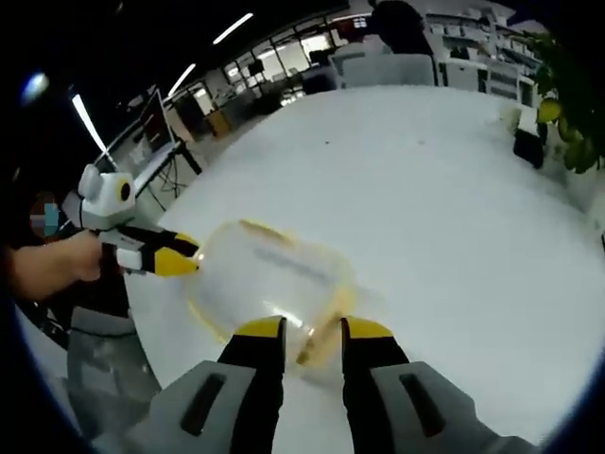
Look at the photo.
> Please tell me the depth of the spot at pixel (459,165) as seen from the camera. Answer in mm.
255
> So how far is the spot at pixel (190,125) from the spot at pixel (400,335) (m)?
5.878
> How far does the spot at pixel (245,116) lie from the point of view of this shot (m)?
4.302
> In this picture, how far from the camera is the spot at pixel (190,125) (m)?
4.089
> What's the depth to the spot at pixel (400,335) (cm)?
15.5
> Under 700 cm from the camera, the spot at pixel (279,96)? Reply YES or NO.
YES
